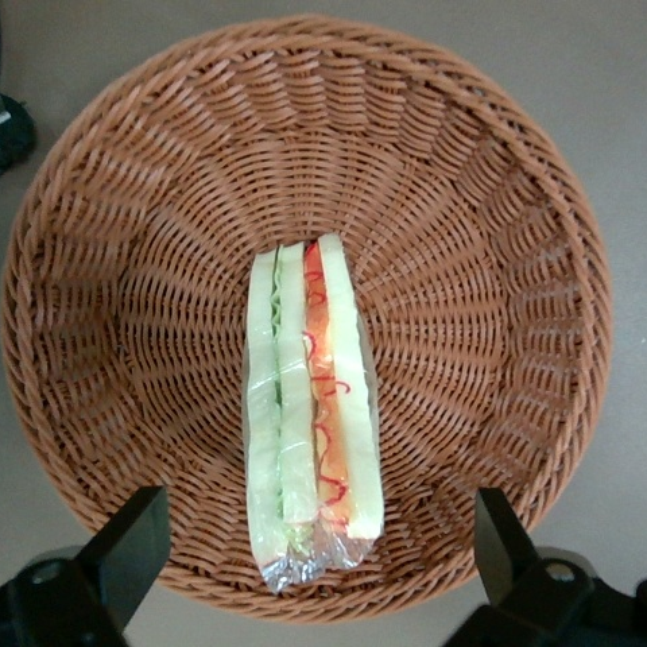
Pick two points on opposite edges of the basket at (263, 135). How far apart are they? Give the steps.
True size ≈ 29.0 cm
Edge pixels: (62, 136), (554, 499)
Apparent size = sqrt((554 - 62)^2 + (499 - 136)^2) = 611 px
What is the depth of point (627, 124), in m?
0.291
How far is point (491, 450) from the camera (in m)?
0.289
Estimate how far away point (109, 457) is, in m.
0.278
